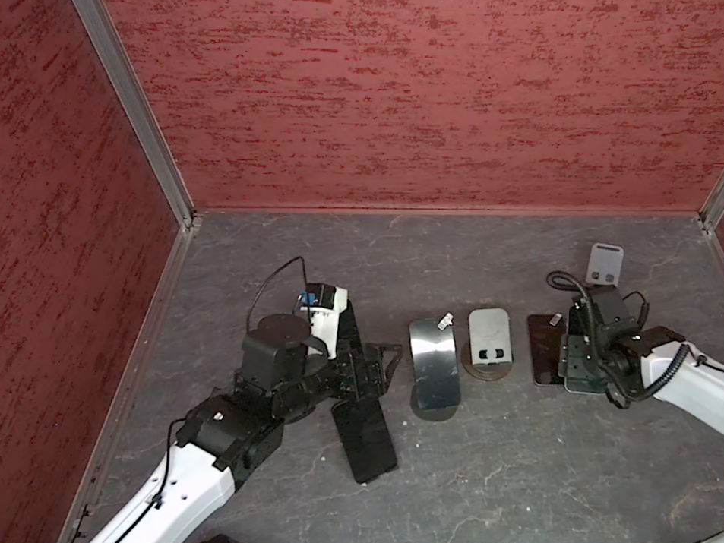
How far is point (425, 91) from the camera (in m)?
1.02
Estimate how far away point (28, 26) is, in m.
0.78
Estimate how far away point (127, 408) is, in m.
0.97
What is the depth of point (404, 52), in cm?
96.3
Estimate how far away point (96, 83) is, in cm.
94.1
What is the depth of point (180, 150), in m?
1.15
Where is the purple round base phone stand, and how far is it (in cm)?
(605, 267), 103.9 cm
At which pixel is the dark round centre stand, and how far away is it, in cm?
(437, 402), 88.5 cm
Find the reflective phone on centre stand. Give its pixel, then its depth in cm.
(436, 395), 88.9 cm
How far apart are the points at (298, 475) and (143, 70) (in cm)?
76.7
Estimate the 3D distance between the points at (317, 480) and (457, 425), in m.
0.24
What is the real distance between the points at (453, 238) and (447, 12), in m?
0.46
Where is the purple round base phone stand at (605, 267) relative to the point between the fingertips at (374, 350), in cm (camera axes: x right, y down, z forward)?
41.2, -11.5, 26.4
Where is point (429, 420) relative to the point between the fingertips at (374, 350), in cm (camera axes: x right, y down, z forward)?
7.9, 14.1, 15.2
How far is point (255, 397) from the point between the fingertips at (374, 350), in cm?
22.4
